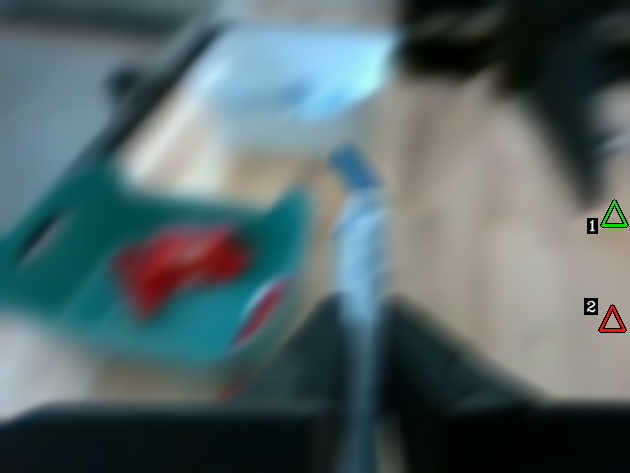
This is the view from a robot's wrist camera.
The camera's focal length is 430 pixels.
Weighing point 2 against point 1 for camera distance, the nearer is point 2.
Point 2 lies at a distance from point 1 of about 11.8 centimetres.
